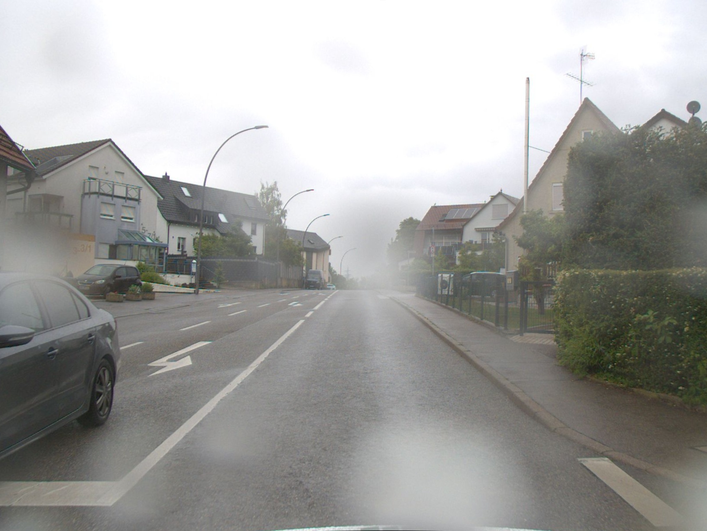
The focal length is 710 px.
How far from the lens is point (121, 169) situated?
57002 mm

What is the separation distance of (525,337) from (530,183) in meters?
23.8

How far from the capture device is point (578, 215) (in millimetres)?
12040

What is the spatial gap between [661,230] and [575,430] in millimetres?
5783

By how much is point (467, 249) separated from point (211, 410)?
236 feet

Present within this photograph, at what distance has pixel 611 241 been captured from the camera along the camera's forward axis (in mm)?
11517

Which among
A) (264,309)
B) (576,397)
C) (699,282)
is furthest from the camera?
(264,309)

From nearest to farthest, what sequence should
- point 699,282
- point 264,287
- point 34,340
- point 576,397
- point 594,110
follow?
point 34,340 → point 699,282 → point 576,397 → point 594,110 → point 264,287

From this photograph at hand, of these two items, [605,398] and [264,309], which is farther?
[264,309]

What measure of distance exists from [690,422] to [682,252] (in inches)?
203

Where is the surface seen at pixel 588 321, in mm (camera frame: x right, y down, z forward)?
(3090, 699, 9283)

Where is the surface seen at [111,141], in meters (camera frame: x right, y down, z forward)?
(-18.75, -9.18, 56.07)

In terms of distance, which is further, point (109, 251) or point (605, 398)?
point (109, 251)

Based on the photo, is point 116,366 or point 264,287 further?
point 264,287

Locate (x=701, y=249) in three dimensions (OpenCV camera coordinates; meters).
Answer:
(5.45, -0.24, 10.97)

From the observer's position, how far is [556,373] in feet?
30.4

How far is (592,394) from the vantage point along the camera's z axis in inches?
312

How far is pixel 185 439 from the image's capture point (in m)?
6.41

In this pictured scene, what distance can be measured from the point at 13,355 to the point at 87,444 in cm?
139

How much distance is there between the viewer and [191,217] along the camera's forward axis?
77.5 meters

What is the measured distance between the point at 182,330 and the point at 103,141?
4234cm

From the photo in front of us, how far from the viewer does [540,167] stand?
36.6 metres

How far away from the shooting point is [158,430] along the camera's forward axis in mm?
6666
